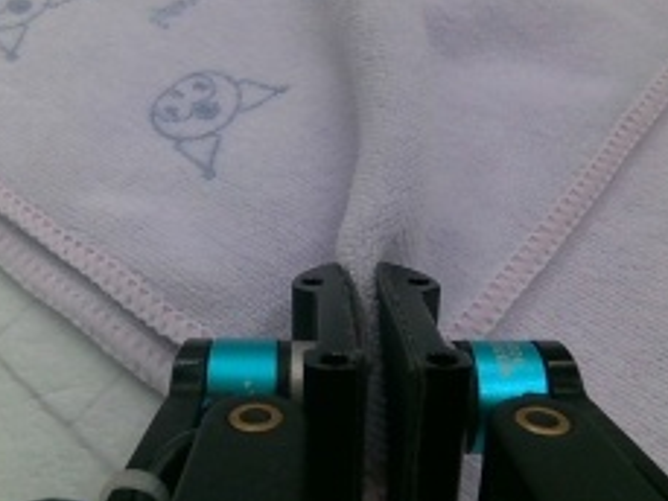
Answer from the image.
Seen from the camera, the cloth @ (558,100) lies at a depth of 0.15 meters.
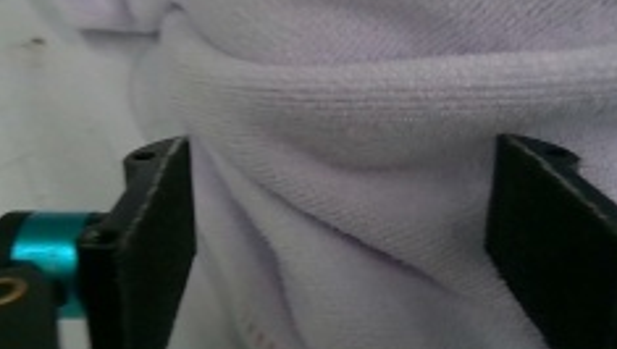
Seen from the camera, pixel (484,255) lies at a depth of 0.10 meters.
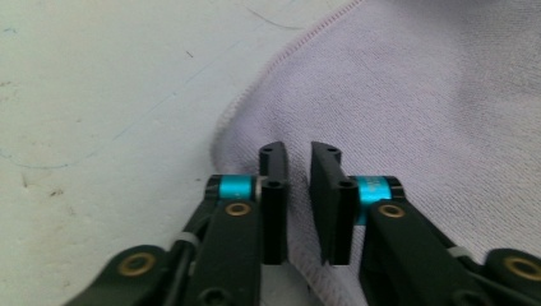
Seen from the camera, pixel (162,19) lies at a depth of 0.15 meters.
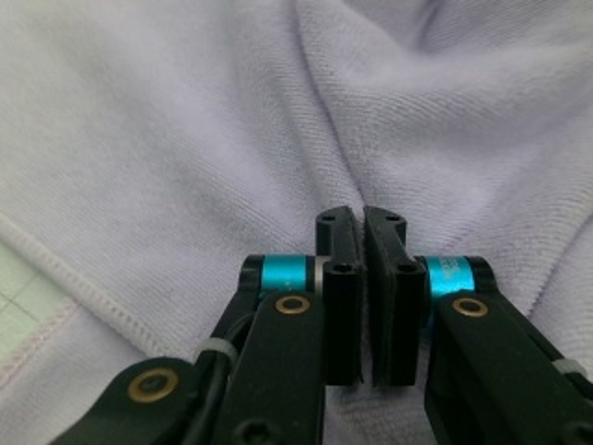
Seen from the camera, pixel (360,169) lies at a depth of 0.13 meters.
